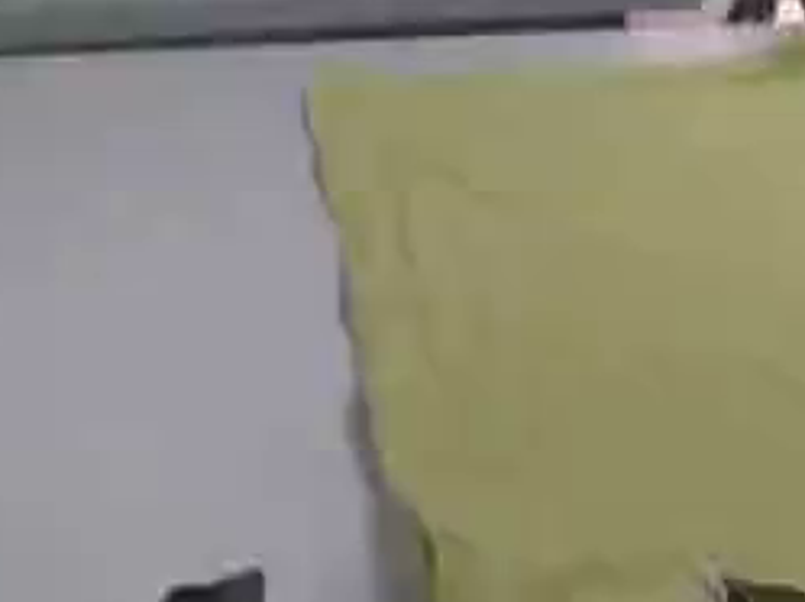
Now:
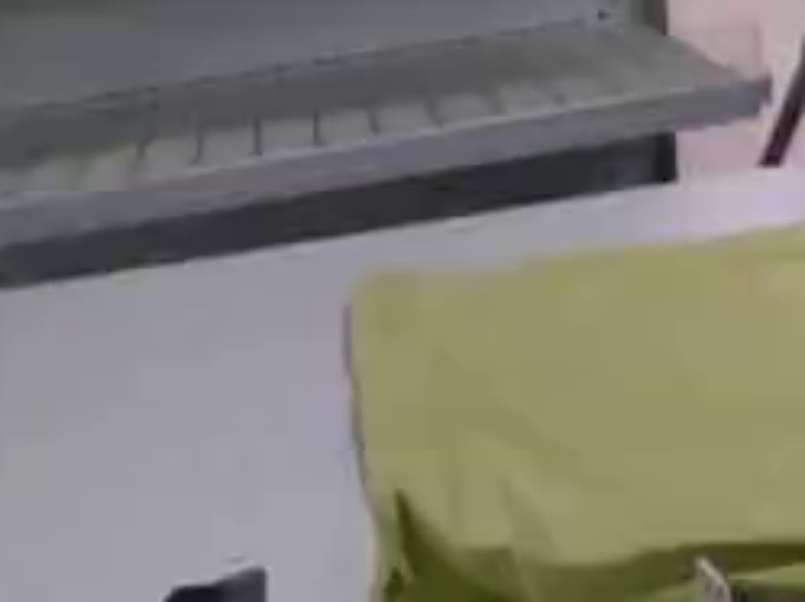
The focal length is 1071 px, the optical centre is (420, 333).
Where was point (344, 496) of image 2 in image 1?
[283, 212]
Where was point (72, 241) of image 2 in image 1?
hidden
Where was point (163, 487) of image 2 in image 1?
[138, 196]
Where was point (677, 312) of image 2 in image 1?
[570, 118]
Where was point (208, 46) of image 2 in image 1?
out of view
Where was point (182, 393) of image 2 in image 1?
[156, 140]
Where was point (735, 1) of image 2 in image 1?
out of view
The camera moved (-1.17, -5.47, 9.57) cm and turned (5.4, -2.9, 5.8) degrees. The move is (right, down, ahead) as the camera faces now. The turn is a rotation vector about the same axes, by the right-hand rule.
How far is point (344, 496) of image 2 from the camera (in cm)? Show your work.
Match in image 1: (283, 212)
Lens distortion: small
Corrected for the turn = (283, 212) rotated by (-5.4, 2.9, -5.8) degrees = (332, 325)
Disparity in y = 325 - 496 = -171 px
Pixels from centre = 325 - 333 = -8 px
Depth = (focal length * move down - pixels from centre * move ahead) / disparity = (1071 * (-5.47) - (-8) * 9.57) / (-171) = (-5858.37 - (-76.56)) / (-171) = -5781.81 / (-171) = 33.8 cm
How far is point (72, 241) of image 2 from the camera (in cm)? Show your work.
Match in image 1: hidden, so can't triangulate
Estimated depth ≈ 126.0 cm
